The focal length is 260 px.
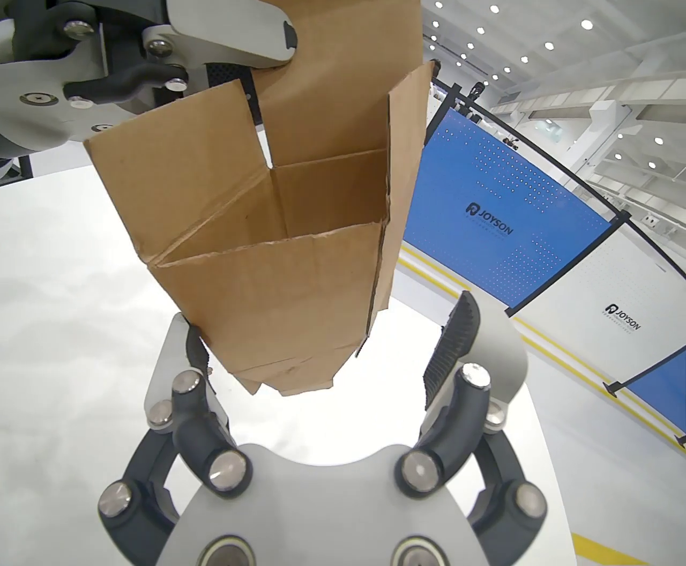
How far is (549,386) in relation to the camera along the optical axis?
195.8cm

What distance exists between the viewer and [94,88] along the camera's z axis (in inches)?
3.36

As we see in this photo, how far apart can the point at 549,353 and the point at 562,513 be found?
2.556m

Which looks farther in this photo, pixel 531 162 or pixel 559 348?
pixel 559 348

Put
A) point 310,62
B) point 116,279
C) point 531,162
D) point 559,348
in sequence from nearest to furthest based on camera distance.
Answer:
point 310,62 → point 116,279 → point 531,162 → point 559,348

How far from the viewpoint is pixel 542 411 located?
5.613ft

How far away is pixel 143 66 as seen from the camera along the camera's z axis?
8.7 cm

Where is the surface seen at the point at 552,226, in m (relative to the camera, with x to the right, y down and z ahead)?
(1.689, -0.435, 1.885)

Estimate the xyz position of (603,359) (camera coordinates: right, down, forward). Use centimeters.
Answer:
(270.4, 74.8, 238.8)

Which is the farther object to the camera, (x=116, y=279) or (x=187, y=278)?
(x=116, y=279)

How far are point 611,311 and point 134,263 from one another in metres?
3.293

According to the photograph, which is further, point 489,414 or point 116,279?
point 116,279

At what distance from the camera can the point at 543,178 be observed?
68.11 inches

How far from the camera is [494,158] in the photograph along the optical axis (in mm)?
1731

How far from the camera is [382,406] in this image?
1.248ft

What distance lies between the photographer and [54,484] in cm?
18.8

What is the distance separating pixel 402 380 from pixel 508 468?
1.253 feet

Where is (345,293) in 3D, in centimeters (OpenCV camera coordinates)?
(0.5, 0.5, 11.1)

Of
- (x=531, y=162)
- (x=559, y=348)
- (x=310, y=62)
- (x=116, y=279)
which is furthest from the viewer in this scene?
(x=559, y=348)

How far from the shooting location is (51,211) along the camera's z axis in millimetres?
356

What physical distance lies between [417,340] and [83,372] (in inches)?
19.55

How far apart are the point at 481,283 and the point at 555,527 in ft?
7.232

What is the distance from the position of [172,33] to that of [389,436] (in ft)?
1.385
